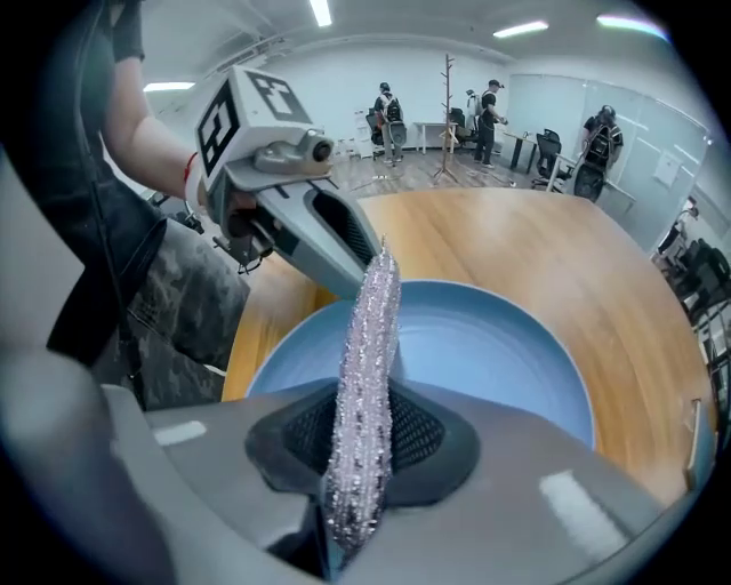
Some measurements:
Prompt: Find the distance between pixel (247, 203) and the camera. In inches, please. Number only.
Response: 4.2

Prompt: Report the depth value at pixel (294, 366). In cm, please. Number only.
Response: 12.6

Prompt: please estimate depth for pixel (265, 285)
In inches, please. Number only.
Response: 8.4

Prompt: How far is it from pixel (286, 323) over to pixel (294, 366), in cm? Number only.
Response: 5.8

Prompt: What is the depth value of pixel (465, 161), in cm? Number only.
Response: 259.9

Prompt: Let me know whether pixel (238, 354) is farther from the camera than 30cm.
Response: No

